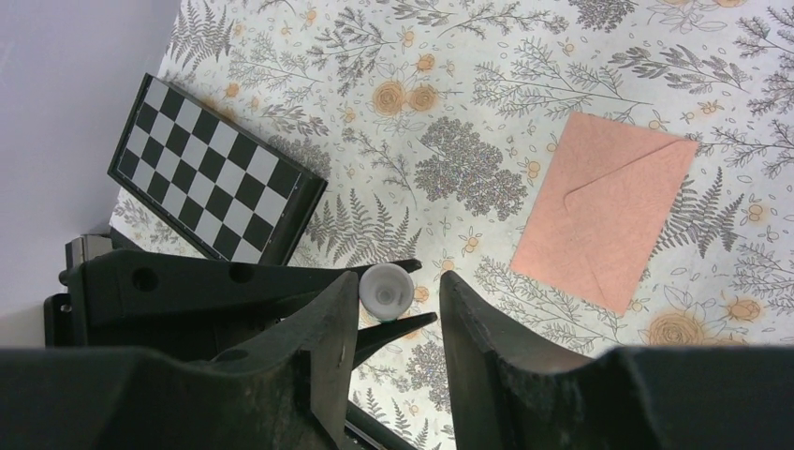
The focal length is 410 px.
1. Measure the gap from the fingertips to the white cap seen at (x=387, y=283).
My estimate: 0.5 cm.
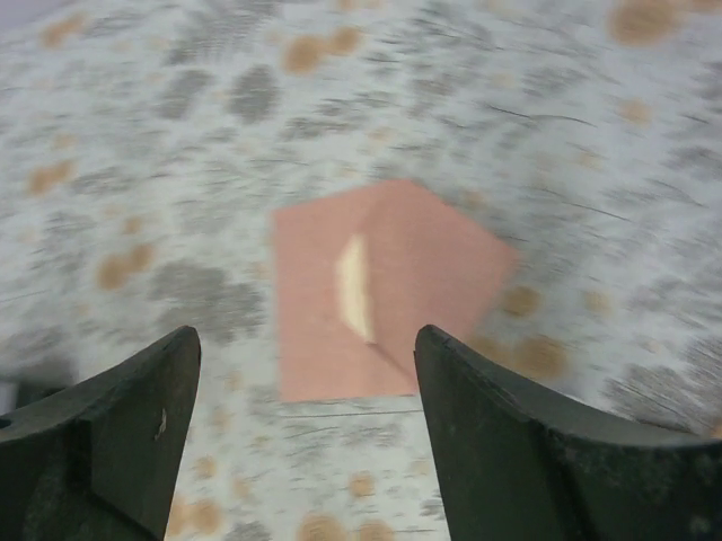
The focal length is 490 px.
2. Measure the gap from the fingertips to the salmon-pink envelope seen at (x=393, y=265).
My estimate: 23.3 cm.
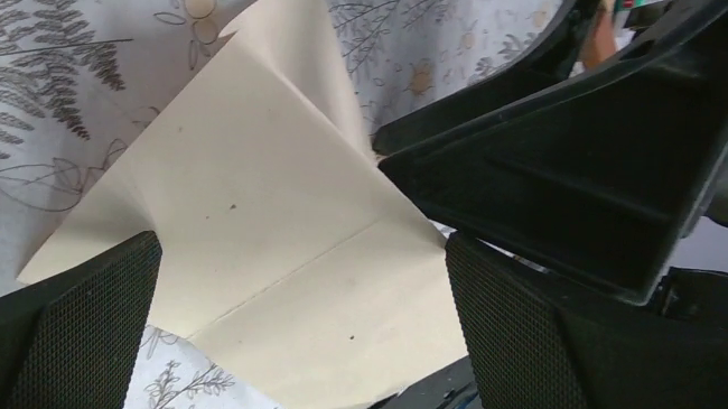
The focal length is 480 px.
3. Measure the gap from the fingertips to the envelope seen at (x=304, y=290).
My estimate: 2.2 cm.
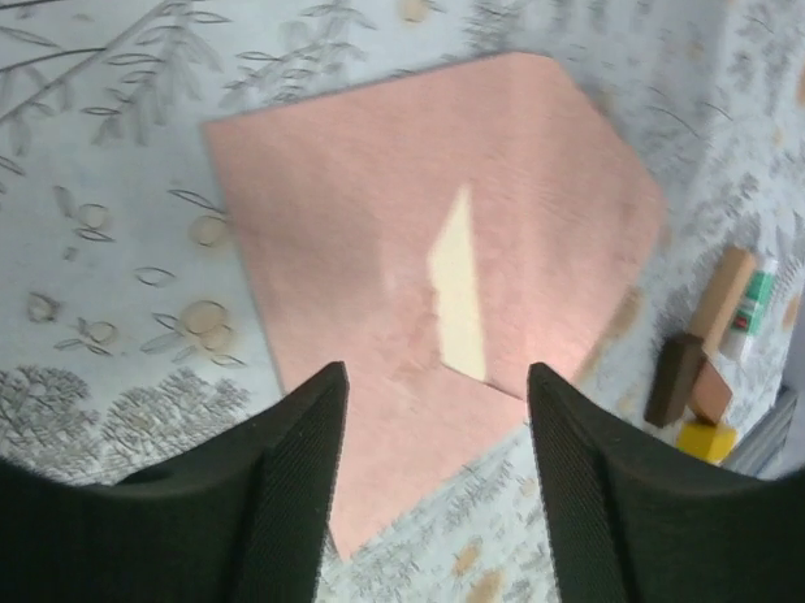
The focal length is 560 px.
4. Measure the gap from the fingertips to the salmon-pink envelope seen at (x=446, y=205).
My estimate: 6.9 cm.
